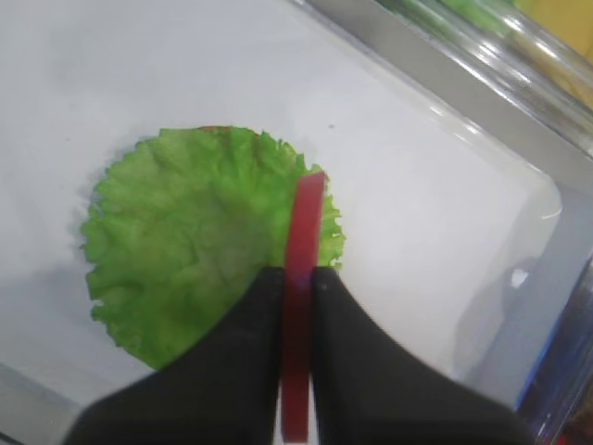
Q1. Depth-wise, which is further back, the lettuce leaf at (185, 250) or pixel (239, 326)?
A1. lettuce leaf at (185, 250)

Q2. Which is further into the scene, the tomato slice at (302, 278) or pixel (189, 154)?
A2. pixel (189, 154)

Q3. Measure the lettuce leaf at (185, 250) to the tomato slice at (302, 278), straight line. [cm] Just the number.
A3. 10.3

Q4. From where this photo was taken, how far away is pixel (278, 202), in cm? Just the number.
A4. 21.3

